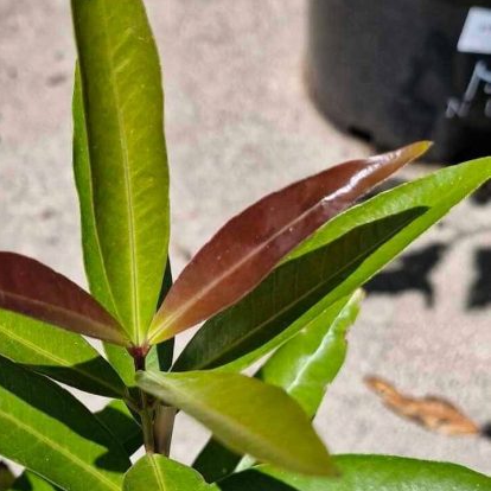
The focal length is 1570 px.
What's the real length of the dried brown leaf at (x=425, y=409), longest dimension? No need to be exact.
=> 0.07 m.
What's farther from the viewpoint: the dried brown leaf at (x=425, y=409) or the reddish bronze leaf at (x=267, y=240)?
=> The dried brown leaf.
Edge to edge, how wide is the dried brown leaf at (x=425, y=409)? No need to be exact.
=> 0.02 m.
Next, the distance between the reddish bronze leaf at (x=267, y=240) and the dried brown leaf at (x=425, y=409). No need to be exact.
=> 0.46 m.
